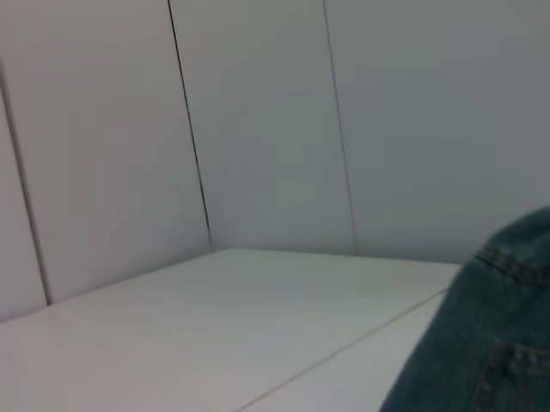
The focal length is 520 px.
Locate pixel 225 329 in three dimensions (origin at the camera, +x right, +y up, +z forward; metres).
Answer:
(-0.053, -0.146, 0.632)

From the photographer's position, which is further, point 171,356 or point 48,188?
point 48,188

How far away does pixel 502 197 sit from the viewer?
2.393ft

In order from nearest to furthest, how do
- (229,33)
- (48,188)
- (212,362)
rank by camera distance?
(212,362) < (48,188) < (229,33)

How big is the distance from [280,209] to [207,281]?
0.227 metres

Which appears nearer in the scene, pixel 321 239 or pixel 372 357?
pixel 372 357

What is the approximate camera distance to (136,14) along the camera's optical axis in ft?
3.407

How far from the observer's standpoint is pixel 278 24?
0.941 meters

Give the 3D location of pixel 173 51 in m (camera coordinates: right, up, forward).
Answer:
(-0.201, 0.327, 1.097)

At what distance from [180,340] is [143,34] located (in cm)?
67.6

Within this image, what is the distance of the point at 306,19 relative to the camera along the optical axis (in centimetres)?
89.7

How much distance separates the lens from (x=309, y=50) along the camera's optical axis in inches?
35.62

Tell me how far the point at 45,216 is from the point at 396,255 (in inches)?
23.39

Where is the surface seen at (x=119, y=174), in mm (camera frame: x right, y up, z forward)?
(-285, 65, 1001)

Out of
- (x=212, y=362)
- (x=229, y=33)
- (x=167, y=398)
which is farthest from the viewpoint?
(x=229, y=33)

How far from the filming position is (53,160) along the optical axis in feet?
2.986

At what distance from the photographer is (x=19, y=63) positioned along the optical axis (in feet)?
2.876

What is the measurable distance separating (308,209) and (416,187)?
0.732 ft

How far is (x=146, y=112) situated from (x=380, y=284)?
23.48 inches

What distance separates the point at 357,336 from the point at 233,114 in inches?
24.75

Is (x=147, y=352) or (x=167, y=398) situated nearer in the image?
(x=167, y=398)

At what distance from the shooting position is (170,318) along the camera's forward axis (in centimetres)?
70.8

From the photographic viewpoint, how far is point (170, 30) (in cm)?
109.3
